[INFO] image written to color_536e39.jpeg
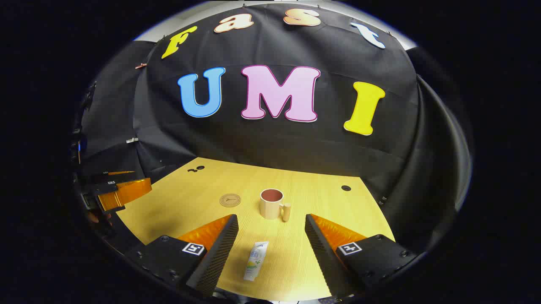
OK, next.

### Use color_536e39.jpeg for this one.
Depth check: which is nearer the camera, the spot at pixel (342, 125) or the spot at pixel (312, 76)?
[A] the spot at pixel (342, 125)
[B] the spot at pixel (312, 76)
[B] the spot at pixel (312, 76)

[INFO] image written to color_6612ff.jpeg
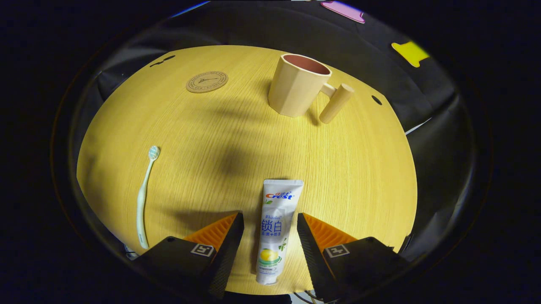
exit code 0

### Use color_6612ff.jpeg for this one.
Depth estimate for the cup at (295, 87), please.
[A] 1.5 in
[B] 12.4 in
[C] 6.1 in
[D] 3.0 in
[C] 6.1 in

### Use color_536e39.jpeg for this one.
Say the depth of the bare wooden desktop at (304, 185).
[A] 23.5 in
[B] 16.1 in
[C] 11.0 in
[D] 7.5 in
[A] 23.5 in

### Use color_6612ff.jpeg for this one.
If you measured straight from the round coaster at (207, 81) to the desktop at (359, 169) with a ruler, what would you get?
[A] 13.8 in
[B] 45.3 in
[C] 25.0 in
[A] 13.8 in

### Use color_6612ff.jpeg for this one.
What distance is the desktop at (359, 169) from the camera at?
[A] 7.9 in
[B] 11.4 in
[A] 7.9 in

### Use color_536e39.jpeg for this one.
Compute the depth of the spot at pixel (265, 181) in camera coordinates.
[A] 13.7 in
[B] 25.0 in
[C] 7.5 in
[B] 25.0 in

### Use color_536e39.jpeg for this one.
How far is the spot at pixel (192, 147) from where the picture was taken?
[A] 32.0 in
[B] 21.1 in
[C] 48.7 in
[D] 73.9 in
[A] 32.0 in

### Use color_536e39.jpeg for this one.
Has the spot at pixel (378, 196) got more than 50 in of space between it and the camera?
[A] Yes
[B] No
[B] No

